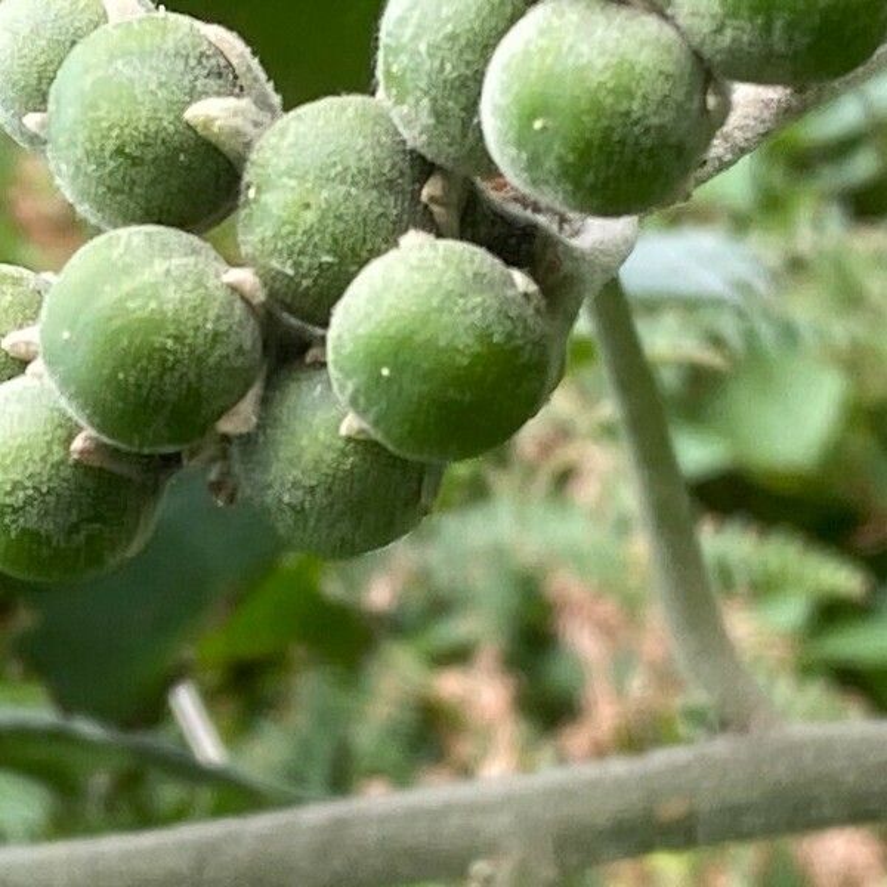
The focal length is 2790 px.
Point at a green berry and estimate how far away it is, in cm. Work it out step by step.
Position in the image: (150, 337)
Edges: (96, 240), (200, 438)
Apparent span = √((200 - 96)² + (438 - 240)²) = 224 px
Actual span ≈ 1.0 cm
Depth = focal length · actual span / apparent span = 2790 · 1.0 / 224 = 12.5 cm
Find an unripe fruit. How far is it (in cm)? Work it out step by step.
Position in the image: (327, 200)
Edges: (277, 303), (374, 99)
Apparent span = √((374 - 277)² + (303 - 99)²) = 226 px
Actual span ≈ 1.0 cm
Depth = focal length · actual span / apparent span = 2790 · 1.0 / 226 = 12.3 cm
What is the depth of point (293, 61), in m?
0.181
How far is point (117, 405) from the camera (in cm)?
12.7
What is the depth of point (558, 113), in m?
0.121
